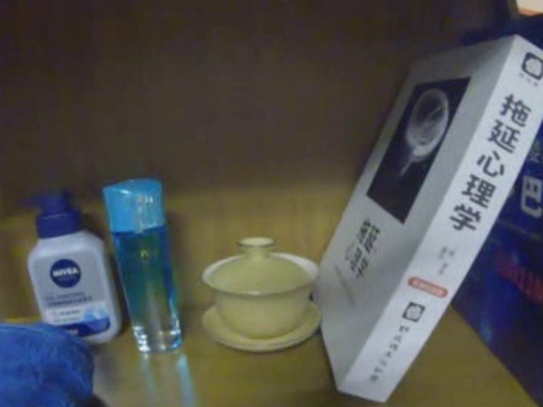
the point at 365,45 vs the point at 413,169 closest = The point at 413,169.
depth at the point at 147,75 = 36 centimeters.
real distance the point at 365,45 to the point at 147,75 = 18 centimeters.
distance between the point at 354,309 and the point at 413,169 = 11 centimeters.
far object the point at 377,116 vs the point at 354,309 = The point at 377,116.
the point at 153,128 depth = 37 centimeters.
